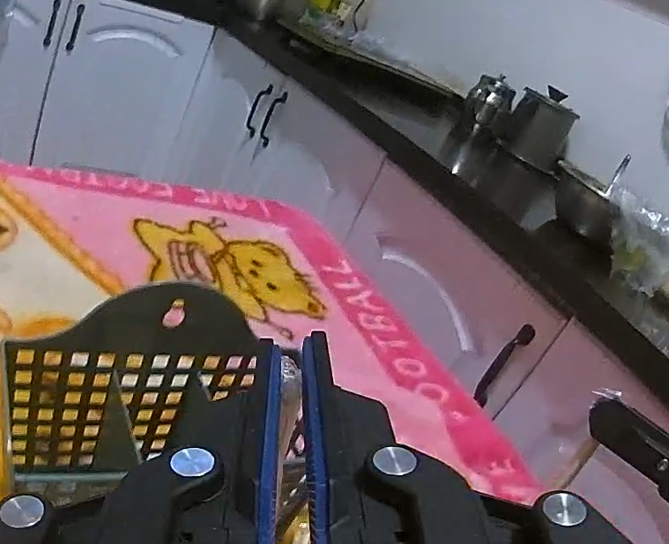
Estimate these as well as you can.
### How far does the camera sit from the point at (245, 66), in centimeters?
121.6

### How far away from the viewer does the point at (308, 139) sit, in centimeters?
99.2

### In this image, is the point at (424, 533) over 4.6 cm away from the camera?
Yes.

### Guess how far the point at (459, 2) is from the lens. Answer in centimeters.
141.3

